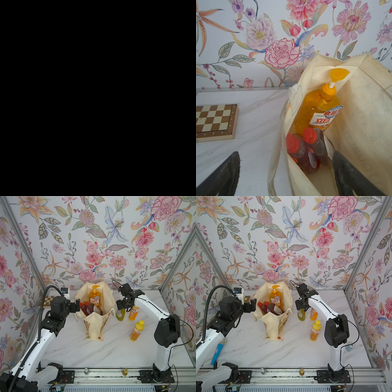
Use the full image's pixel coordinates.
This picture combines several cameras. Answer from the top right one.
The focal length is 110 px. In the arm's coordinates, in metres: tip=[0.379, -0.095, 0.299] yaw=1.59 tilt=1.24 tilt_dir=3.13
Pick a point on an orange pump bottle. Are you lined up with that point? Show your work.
Orange pump bottle: at (316, 110)
Spot straight below the gripper: (274, 193)
Error right in the picture ≈ 0.084 m
Error up in the picture ≈ 0.131 m
Picture right, in the arm's axes = (cos(yaw), sin(yaw)) = (cos(1.59), sin(1.59)) = (-0.019, 1.000)
Picture up, in the arm's axes = (-sin(yaw), cos(yaw)) = (-1.000, -0.019)
Move = error right * picture right + error up * picture up = 0.084 * (-0.019, 1.000) + 0.131 * (-1.000, -0.019) = (-0.133, 0.082) m
Goal = tip + move = (0.379, -0.095) + (-0.133, 0.082) = (0.246, -0.013) m
Length of the move = sqrt((-0.133)^2 + 0.082^2) = 0.156 m
Lined up (within 0.02 m)? 0.156 >= 0.02, so no
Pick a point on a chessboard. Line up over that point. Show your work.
Chessboard: at (196, 122)
Spot straight below the gripper: (274, 193)
Error right in the picture ≈ -0.283 m
Error up in the picture ≈ 0.170 m
Picture right, in the arm's axes = (cos(yaw), sin(yaw)) = (cos(1.59), sin(1.59)) = (-0.019, 1.000)
Picture up, in the arm's axes = (-sin(yaw), cos(yaw)) = (-1.000, -0.019)
Move = error right * picture right + error up * picture up = -0.283 * (-0.019, 1.000) + 0.170 * (-1.000, -0.019) = (-0.165, -0.286) m
Goal = tip + move = (0.379, -0.095) + (-0.165, -0.286) = (0.214, -0.381) m
Length of the move = sqrt((-0.165)^2 + (-0.286)^2) = 0.330 m
Already lined up (within 0.02 m)? 0.330 >= 0.02, so no
